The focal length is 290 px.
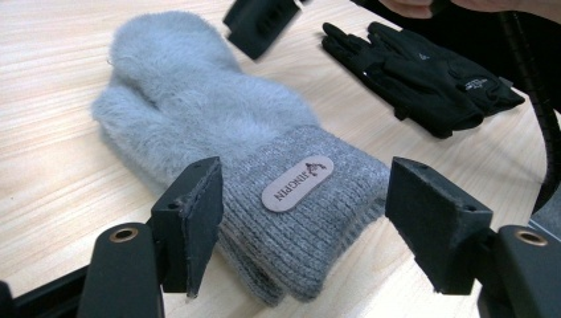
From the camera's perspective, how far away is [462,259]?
0.231ft

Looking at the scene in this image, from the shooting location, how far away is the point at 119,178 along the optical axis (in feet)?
0.595

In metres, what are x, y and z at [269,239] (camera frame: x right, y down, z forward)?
(-0.004, 0.029, 0.103)

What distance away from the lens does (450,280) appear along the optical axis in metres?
0.072

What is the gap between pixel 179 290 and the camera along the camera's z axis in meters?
0.070

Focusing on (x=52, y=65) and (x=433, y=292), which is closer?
(x=433, y=292)

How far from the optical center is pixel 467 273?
0.071m

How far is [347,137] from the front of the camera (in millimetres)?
254

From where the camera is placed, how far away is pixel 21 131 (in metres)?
0.190

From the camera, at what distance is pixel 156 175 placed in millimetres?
166

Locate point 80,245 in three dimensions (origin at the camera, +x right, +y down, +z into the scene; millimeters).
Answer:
(-105, 46, 149)

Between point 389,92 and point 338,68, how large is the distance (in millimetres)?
68

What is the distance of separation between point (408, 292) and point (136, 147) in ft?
0.595

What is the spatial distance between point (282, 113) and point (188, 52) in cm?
8.2

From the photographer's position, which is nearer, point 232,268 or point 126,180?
point 232,268

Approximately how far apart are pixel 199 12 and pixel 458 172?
1.128 ft

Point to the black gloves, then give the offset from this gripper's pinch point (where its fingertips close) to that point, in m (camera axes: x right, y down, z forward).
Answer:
(424, 65), offset (0.174, -0.125, 0.251)

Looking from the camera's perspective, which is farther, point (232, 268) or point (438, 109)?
point (438, 109)

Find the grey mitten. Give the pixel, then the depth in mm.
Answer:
(218,133), 165 mm
